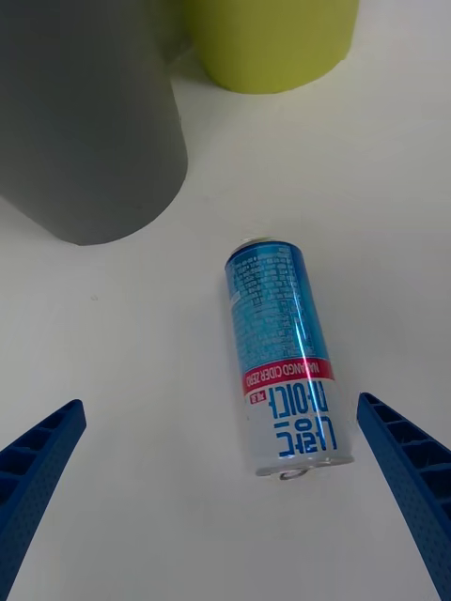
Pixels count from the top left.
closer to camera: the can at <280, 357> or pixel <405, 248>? the can at <280, 357>
